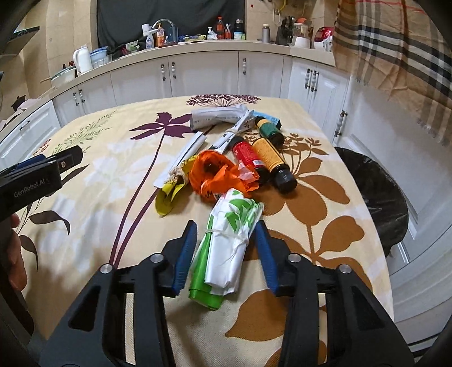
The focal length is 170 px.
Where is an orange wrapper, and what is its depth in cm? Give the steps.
Location: (214, 174)
Edges: (192, 167), (250, 191)
Size in the image = sqrt((250 - 192)^2 + (191 - 167)^2) = 63 px
Real size ≈ 5.2 cm
Depth = focal length * real size / size in the image = 170 * 5.2 / 63 = 14.0 cm
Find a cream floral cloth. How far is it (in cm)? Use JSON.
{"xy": [102, 217], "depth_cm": 14.2}
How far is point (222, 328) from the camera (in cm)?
8.1
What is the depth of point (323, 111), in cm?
68.3
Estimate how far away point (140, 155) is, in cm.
21.4
